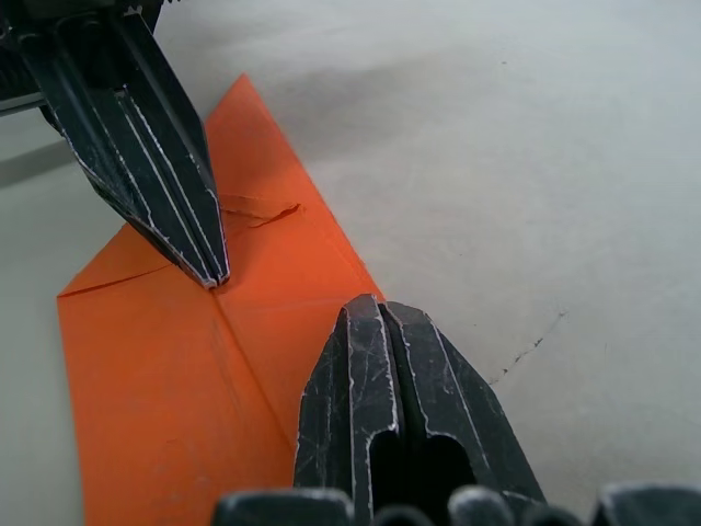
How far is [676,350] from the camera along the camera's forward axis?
100mm

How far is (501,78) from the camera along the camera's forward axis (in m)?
0.160

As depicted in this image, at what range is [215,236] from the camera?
0.101m

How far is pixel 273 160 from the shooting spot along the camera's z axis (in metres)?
0.135

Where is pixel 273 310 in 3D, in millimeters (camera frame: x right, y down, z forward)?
(-19, 12, 105)

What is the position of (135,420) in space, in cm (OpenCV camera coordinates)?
(-4.6, 3.4, 9.0)

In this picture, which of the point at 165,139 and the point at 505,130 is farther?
the point at 505,130

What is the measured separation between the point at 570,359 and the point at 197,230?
9.2 centimetres

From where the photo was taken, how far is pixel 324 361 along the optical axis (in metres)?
0.073

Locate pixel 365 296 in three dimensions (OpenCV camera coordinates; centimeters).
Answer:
(0.3, 0.7, 8.7)

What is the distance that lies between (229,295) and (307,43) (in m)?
0.115

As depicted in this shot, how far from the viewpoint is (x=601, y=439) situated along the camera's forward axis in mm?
90

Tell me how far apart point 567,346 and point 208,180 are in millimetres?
95

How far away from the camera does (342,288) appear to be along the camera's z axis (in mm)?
109

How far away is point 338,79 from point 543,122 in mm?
74

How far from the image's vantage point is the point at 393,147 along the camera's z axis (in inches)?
5.47

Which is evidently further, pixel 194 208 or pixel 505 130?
pixel 505 130

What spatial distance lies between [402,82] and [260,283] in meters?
0.095

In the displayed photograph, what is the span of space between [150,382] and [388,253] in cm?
6.6

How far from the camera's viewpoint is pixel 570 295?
4.30 inches
